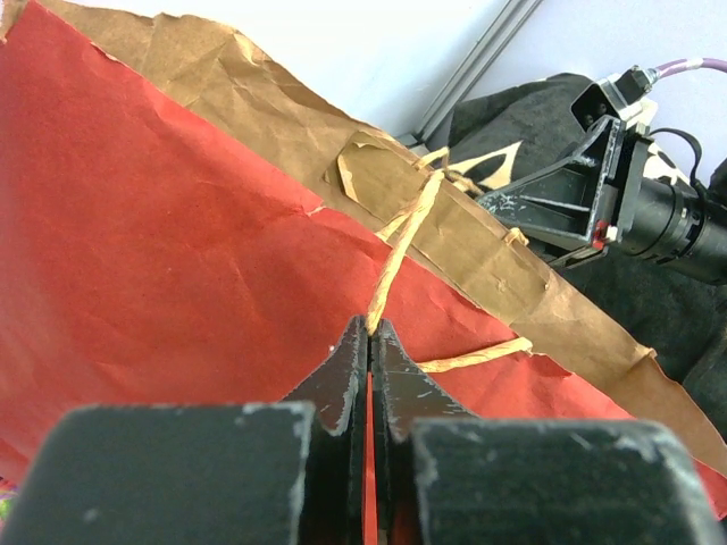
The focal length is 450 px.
(1) what depth is point (327, 174) at
Use m.
Solution: roughly 0.253 metres
(2) Estimate the distance between the camera and point (595, 78). Use m.
Solution: roughly 0.611 metres
(3) For this image, determine the depth of point (636, 33). Use m.
Solution: roughly 0.561 metres
(4) How long would a straight line from point (57, 176) to point (636, 33) be? Use m.
Solution: roughly 0.665 metres
(5) How far does the camera sit from point (345, 35)? Use m.
Solution: roughly 0.414 metres
(6) From the camera, how far is point (57, 176)? Use m.
Solution: roughly 0.162 metres
